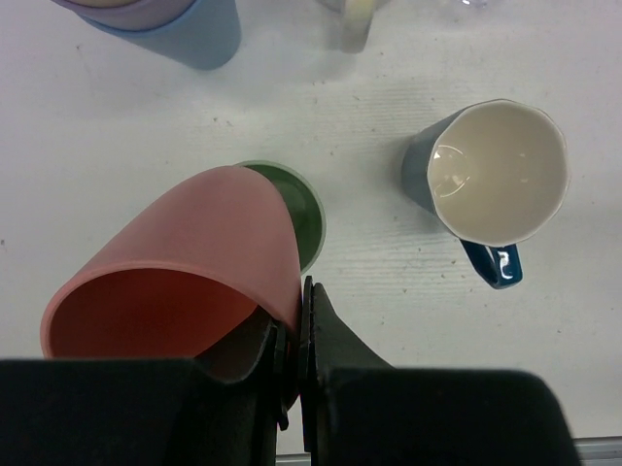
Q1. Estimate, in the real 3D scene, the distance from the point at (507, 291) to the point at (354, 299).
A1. Between the point at (507, 291) and the point at (354, 299), the distance is 0.140 m.

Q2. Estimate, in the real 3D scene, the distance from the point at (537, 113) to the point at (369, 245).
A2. Between the point at (537, 113) and the point at (369, 245), the distance is 0.167 m.

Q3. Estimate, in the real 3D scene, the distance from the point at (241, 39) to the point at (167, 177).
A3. Between the point at (241, 39) and the point at (167, 177), the distance is 0.129 m.

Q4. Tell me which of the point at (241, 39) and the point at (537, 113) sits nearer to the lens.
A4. When the point at (241, 39) and the point at (537, 113) are compared by distance to the camera, the closer is the point at (537, 113).

